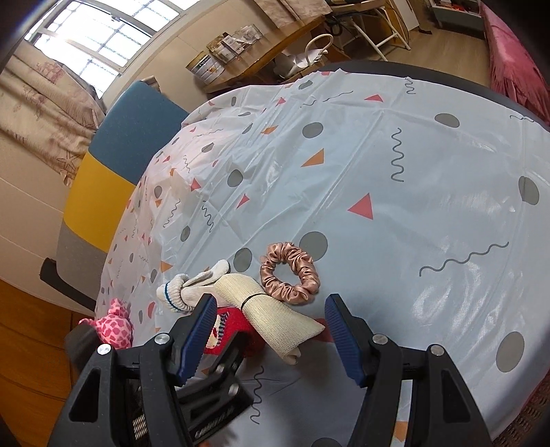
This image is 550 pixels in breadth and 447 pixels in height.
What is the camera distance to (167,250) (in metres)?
0.363

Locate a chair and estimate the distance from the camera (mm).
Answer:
[113, 162], 664 mm

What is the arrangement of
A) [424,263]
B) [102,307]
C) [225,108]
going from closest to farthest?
1. [424,263]
2. [225,108]
3. [102,307]

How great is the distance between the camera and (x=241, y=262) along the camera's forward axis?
25.4 centimetres

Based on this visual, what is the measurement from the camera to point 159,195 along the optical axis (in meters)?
0.440

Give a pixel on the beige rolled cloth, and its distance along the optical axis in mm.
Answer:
[275, 316], 158 mm

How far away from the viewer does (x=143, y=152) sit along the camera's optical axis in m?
0.701

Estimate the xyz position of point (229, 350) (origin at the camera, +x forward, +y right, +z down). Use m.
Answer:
(0.157, -0.034, 0.092)

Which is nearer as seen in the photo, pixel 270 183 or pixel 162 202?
pixel 270 183

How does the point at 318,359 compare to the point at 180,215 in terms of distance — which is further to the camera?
the point at 180,215

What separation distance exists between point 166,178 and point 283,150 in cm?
29.4

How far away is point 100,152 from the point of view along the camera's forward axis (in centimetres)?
62.3

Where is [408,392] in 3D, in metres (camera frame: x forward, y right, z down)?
(0.099, 0.101, 0.111)

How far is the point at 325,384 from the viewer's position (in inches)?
5.62

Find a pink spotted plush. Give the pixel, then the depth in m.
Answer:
(113, 327), 0.350 m

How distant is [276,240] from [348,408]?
0.184 m

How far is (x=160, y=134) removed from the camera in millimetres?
700

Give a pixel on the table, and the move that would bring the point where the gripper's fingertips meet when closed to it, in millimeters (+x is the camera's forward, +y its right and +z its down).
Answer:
(429,193), offset (14, 139, -78)

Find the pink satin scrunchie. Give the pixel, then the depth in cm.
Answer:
(290, 272), 20.3 cm

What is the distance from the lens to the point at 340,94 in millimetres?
251

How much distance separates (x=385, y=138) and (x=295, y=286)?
184 millimetres

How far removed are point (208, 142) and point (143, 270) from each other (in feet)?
1.137
